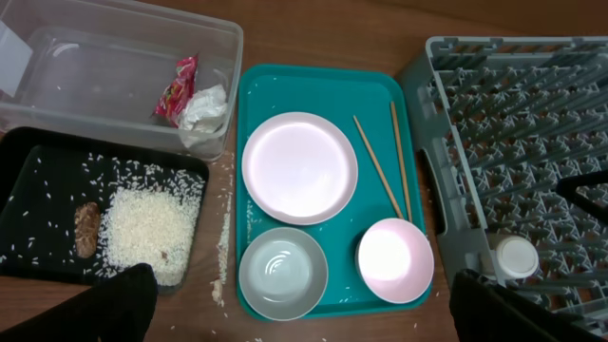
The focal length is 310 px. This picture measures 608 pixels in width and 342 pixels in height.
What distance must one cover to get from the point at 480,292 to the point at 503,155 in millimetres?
583

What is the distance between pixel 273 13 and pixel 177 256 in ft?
1.540

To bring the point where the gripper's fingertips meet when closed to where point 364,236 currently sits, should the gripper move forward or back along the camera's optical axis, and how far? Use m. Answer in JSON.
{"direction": "forward", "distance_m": 0.360}

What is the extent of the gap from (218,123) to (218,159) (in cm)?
5.8

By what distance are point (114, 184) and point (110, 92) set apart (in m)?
0.150

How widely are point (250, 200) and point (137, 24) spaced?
0.313 meters

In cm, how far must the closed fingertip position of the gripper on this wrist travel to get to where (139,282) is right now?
4.7

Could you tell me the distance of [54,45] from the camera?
18.79 inches

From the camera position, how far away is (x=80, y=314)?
6.4 cm

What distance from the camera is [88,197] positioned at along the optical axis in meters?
0.434

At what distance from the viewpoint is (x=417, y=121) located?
1.798 feet

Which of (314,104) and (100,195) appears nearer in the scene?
(100,195)

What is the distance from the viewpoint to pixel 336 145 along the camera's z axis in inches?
20.64

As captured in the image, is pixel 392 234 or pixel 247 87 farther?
pixel 247 87

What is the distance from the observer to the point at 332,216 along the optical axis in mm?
479

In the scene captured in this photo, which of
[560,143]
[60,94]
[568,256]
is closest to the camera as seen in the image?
[60,94]

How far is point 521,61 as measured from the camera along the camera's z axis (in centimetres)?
59.9

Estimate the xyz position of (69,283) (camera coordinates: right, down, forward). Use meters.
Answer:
(-0.308, 0.146, 0.399)

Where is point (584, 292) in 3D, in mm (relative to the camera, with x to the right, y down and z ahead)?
(460, 198, 503)

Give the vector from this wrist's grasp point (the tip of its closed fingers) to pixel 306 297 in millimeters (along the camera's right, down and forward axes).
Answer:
(2, 142, 335)

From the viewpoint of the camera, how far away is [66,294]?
0.395 m

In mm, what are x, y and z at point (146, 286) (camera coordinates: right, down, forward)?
(-47, 34, 90)

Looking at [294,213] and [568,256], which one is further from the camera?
[568,256]

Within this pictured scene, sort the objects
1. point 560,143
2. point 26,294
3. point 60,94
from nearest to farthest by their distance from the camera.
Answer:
point 26,294, point 60,94, point 560,143

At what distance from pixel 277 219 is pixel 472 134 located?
1.255 feet

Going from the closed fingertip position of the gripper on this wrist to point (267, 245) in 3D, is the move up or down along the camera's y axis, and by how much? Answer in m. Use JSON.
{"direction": "down", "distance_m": 0.073}

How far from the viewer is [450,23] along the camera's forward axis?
2.232 ft
